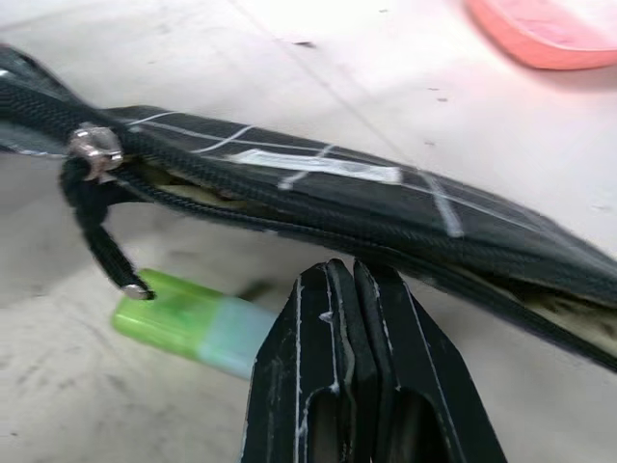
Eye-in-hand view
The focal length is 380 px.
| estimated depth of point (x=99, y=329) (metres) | 0.141 |
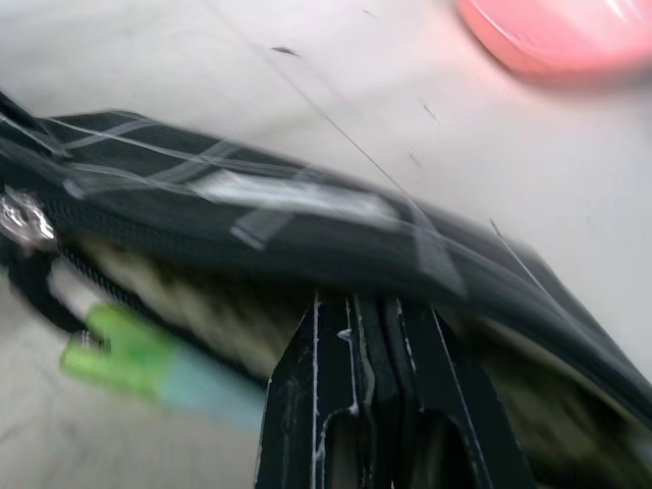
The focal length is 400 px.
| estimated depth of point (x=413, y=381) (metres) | 0.060 |
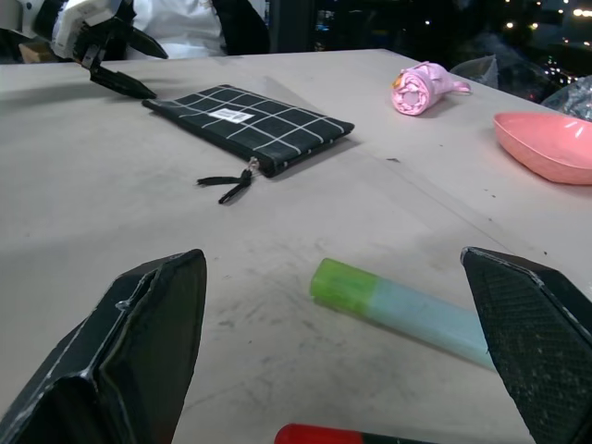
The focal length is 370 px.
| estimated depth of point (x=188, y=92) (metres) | 0.489 |
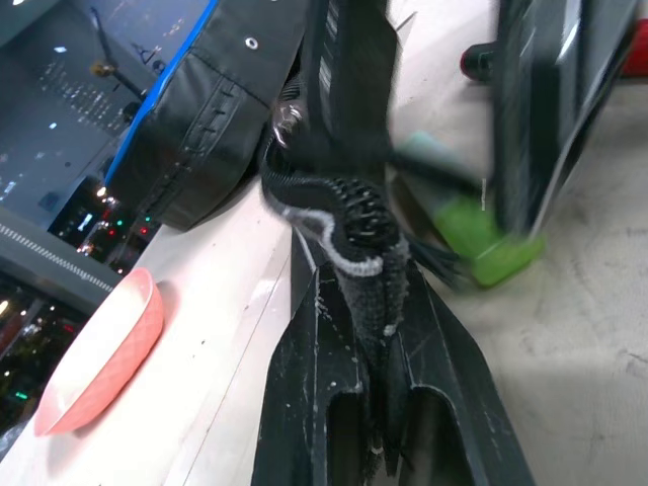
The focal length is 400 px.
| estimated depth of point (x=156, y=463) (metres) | 0.220 |
